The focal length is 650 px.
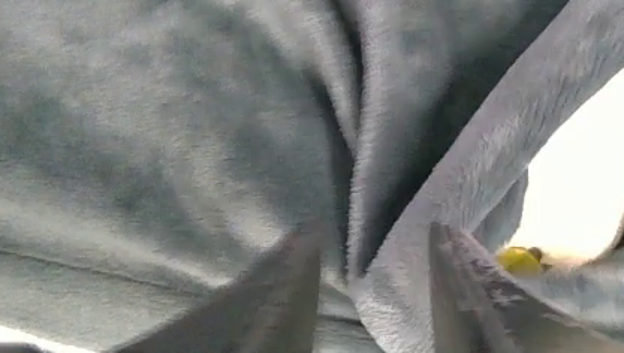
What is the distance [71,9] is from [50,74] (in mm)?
23

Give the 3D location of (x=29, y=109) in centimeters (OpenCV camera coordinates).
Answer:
(-9.8, -2.4, 23.4)

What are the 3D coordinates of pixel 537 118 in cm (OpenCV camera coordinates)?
(8.3, -2.2, 23.2)

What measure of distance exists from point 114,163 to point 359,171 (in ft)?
0.290

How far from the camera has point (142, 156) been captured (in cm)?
23.8

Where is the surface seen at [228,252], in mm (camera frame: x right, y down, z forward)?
(-31, 27, 244)

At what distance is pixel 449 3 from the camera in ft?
0.823

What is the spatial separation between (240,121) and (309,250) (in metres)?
0.123

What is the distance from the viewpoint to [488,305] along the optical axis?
91mm

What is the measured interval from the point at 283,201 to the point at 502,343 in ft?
0.563

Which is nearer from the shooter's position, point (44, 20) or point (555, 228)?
point (44, 20)

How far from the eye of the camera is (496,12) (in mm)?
257

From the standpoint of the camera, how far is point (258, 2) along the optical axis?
0.237 m

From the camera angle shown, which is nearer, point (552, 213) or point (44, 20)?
point (44, 20)

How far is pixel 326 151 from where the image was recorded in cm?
25.1

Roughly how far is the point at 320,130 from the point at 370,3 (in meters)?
0.052

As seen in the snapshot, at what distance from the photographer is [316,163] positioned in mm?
249

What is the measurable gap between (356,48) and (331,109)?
0.084ft

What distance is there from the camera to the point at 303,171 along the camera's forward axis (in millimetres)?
247

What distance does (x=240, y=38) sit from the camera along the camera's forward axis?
9.41 inches
